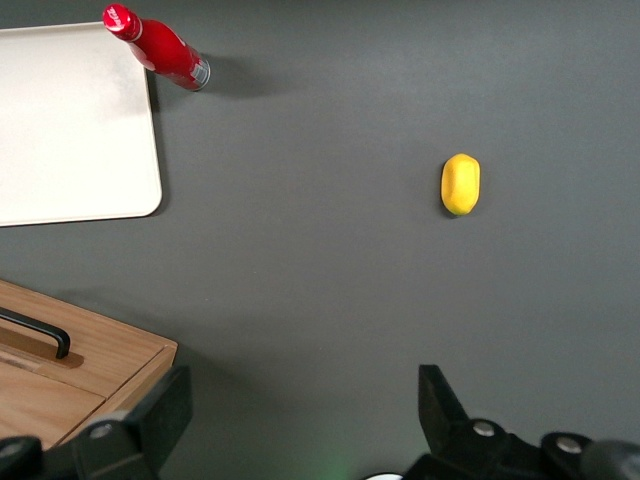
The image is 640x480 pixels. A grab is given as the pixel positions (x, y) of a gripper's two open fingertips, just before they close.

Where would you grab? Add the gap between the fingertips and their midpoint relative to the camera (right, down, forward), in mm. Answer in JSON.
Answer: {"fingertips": [[434, 184], [480, 185]], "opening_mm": 63, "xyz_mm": [178, -74, 515]}

